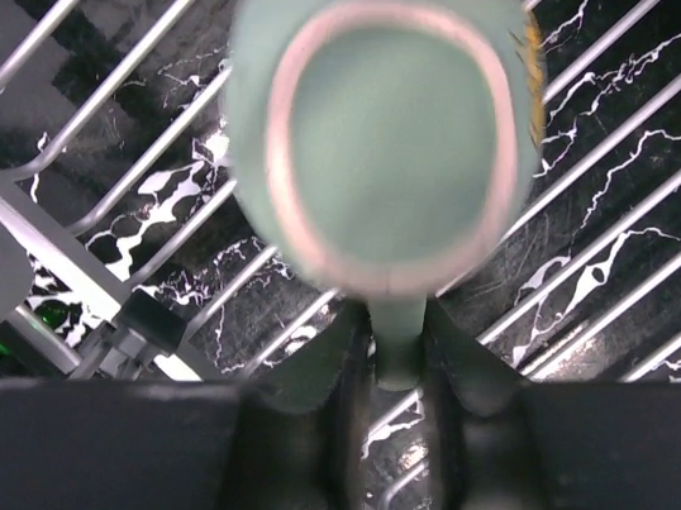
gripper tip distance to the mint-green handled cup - 75 mm
